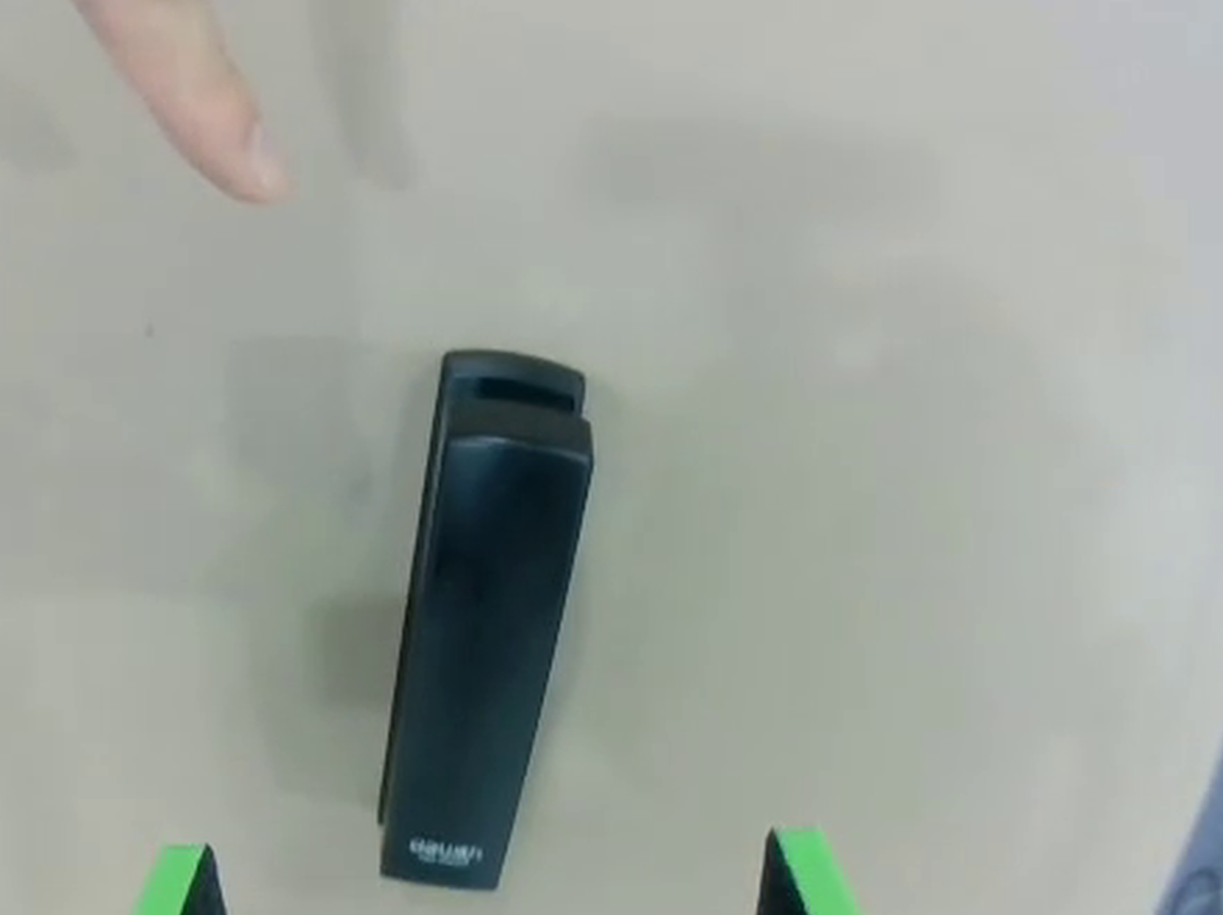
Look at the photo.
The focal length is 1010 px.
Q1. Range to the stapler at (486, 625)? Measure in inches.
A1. The stapler at (486, 625) sits about 7.4 inches away.

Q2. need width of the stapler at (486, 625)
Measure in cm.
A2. Something like 2.9 centimeters.

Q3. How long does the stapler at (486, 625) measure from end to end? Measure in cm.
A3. Best guess, 12.0 centimeters.

